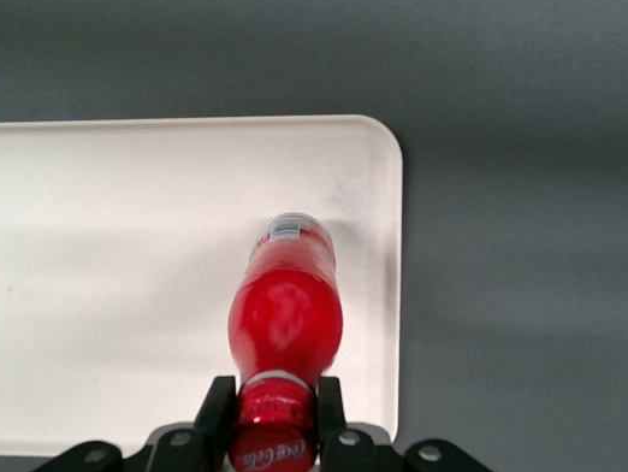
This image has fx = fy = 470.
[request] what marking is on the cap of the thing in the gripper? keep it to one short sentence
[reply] it has coca-cola written on it in pale script lettering.
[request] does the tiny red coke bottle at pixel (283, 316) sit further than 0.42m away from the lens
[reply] no
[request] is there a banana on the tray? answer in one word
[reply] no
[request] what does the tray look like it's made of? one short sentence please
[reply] it looks like it's made of smooth plastic.
